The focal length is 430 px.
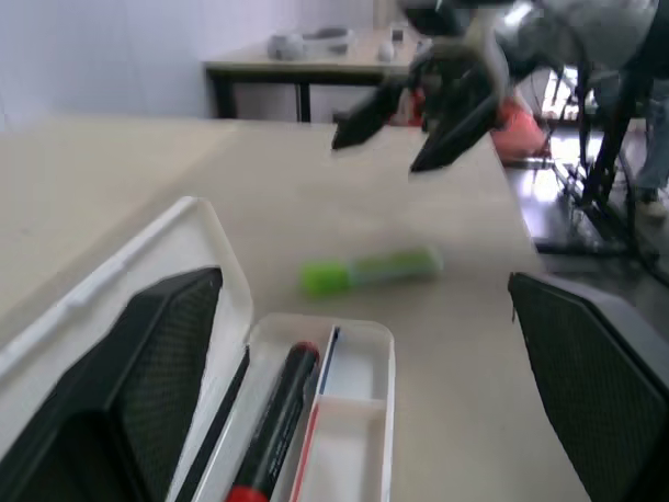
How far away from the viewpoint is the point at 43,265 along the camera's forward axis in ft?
1.165

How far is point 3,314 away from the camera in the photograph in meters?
0.298

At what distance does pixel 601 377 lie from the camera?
0.223 ft

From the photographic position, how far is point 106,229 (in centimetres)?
41.6

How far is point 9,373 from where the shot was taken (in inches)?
5.31

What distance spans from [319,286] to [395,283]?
2.26 inches

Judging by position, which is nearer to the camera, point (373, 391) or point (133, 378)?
point (133, 378)

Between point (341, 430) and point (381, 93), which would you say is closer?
point (341, 430)

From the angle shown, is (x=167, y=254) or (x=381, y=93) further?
(x=381, y=93)

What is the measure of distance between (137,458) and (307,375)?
182 millimetres

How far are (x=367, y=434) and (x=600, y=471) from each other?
153 mm

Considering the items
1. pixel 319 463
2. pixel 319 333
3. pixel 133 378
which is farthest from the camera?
pixel 319 333

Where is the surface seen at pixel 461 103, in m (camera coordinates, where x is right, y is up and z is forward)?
(0.091, 0.106, 0.311)

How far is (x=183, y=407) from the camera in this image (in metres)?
0.078

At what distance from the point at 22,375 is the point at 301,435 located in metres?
0.122

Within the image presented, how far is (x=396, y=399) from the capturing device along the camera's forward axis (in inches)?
8.96

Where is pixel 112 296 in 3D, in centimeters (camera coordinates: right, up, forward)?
(-9.3, -1.9, 18.1)

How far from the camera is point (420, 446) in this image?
0.665 ft

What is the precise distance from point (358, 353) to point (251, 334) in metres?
0.069

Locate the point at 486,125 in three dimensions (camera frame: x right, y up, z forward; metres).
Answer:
(0.101, 0.083, 0.286)

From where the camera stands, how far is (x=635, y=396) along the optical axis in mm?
61

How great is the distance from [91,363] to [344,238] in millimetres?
333

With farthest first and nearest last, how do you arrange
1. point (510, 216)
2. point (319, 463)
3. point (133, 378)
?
point (510, 216) > point (319, 463) > point (133, 378)
